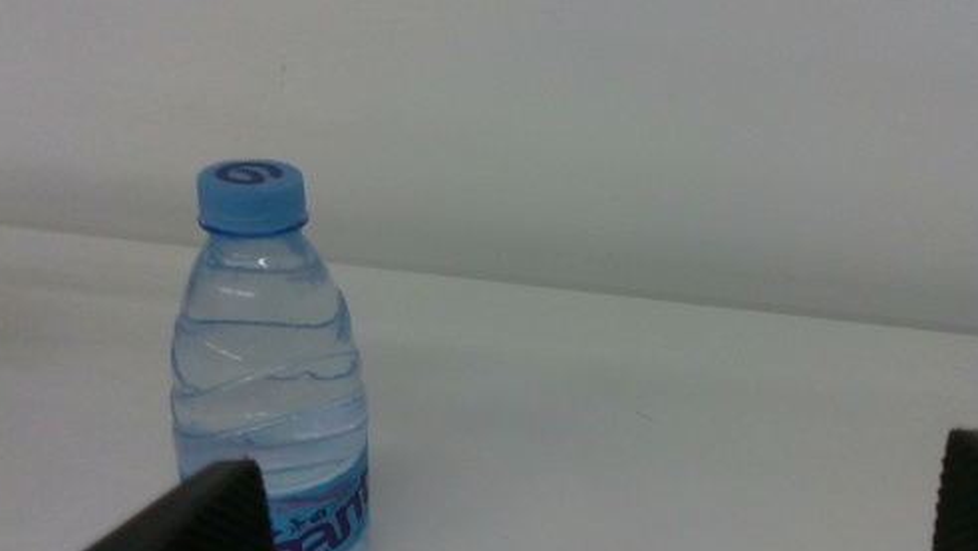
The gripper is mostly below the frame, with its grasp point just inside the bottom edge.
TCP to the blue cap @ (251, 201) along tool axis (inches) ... 6
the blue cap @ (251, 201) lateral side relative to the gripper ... left
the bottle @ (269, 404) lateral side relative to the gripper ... left
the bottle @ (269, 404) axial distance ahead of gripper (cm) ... 16
